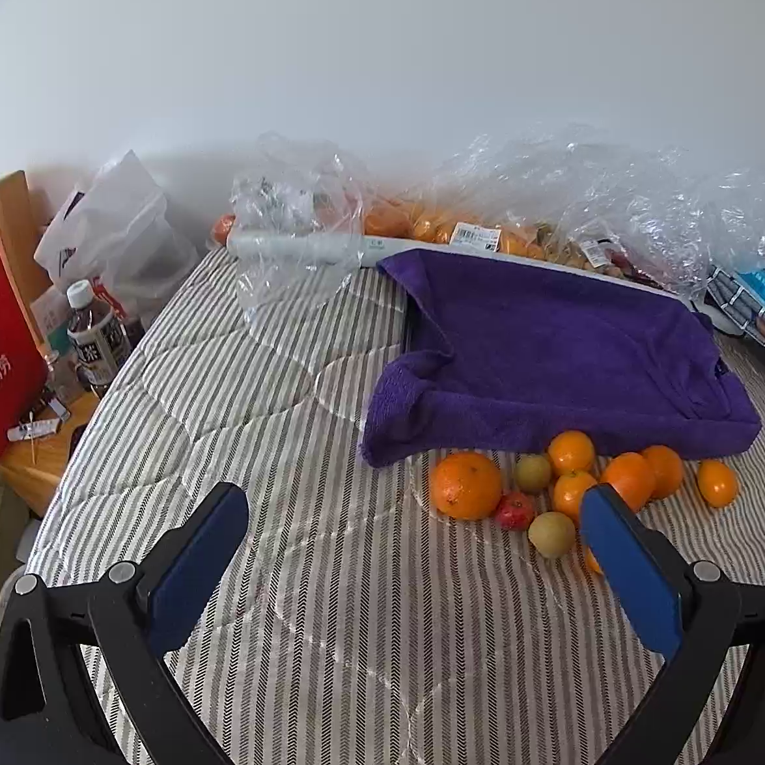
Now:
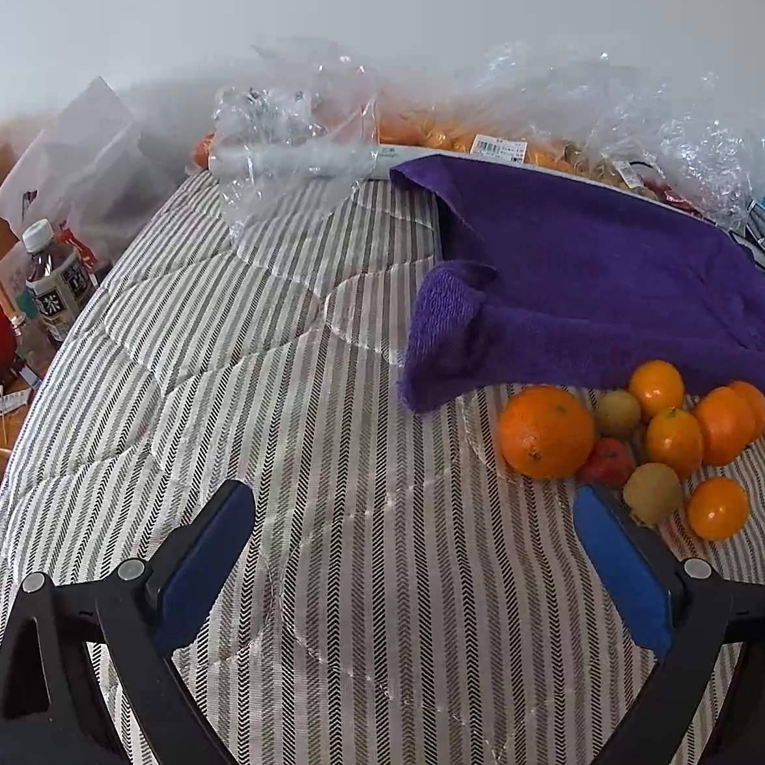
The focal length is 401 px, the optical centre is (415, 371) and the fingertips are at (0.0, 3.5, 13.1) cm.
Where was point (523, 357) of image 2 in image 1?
[462, 429]
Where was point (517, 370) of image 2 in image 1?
[457, 438]
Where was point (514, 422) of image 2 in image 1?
[440, 477]
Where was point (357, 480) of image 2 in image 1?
[327, 512]
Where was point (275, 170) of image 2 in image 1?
[281, 262]
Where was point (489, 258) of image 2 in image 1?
[446, 347]
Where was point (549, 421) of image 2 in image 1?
[464, 477]
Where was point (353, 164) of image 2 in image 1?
[346, 258]
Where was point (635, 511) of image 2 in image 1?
[539, 548]
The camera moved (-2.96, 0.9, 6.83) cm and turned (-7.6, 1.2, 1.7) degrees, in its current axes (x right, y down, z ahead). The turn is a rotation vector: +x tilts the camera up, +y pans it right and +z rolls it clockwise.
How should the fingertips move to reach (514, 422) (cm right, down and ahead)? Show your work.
Same point in image 1: (440, 477)
Lens distortion: small
Without the rotation = (440, 477) rotated by (7.6, -1.2, -1.7) degrees = (433, 421)
Shift in x = 433 - 514 = -81 px
Pixels from centre = 433 - 415 = 18 px
Depth = (focal length * move right - pixels from centre * move ahead) / shift = (401 * (-2.96) - 18 * 6.83) / (-81) = (-1186.96 - 122.94) / (-81) = -1309.9 / (-81) = 16.2 cm
Right of the camera = (x - centre x) * depth / focal length = (514 - 415) * 16.2 / 401 = 4.0 cm
Down from the camera = (y - centre y) * depth / focal length = (422 - 371) * 16.2 / 401 = 2.1 cm
Offset = (right, down, depth) - fingertips = (4.0, 2.1, 16.2) - (0.0, 3.5, 13.1) = (4.0, -1.4, 3.1) cm
Between the fingers? no
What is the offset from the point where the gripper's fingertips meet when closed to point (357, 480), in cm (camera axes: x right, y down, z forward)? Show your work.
Same point in image 1: (327, 512)
Lens distortion: too large to triangulate
Estimated depth: about 15.7 cm
Right of the camera: about -2.4 cm
Down from the camera: about 4.4 cm
Offset = (right, down, depth) - fingertips = (-2.4, 4.4, 15.7) - (0.0, 3.5, 13.1) = (-2.4, 0.9, 2.6) cm
Between the fingers? no
